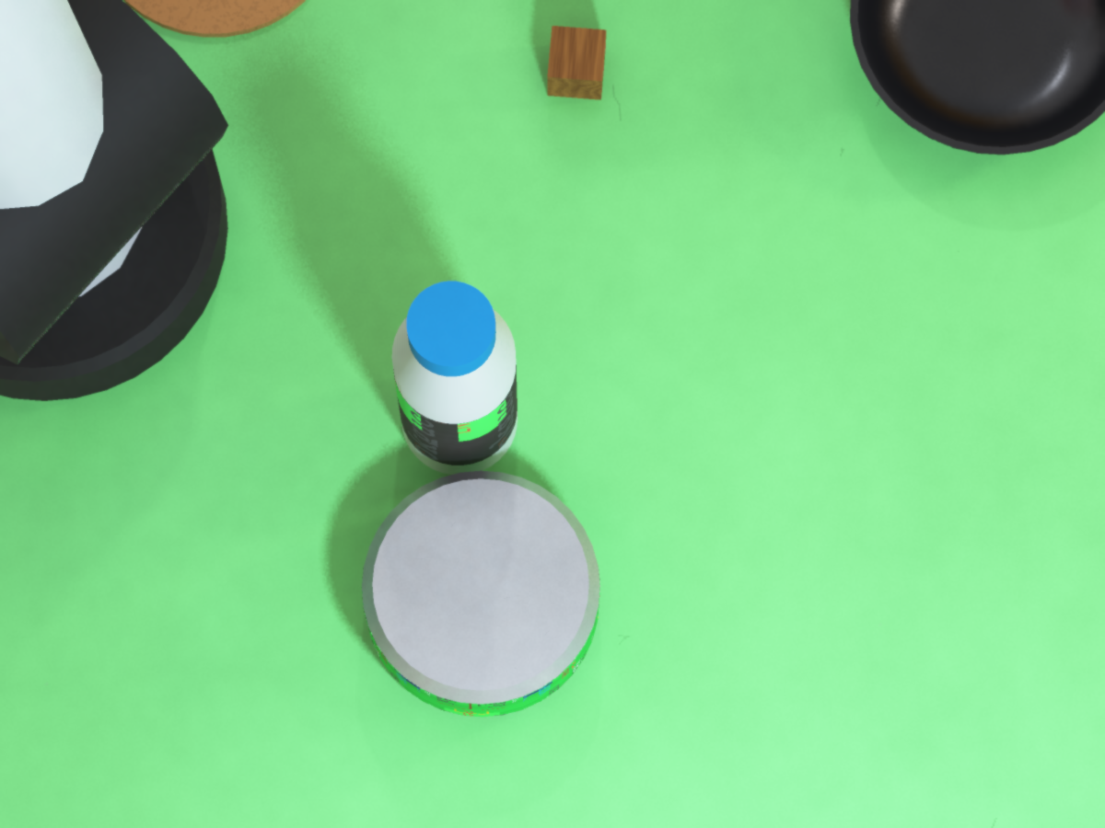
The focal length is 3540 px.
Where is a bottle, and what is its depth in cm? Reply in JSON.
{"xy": [456, 379], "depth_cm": 120.3}
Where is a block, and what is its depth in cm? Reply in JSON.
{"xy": [576, 63], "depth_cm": 132.5}
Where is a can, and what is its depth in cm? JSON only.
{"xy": [481, 593], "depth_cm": 125.7}
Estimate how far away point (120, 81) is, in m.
1.200
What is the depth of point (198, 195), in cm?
129.6
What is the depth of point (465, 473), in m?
1.272
